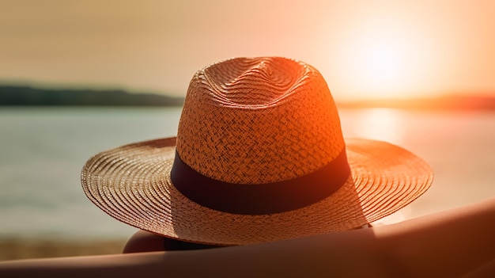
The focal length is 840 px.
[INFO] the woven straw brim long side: 350 millimeters
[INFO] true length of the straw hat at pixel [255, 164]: 338 millimeters
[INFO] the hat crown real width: 156 millimeters
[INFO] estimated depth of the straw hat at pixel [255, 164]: 812 millimeters
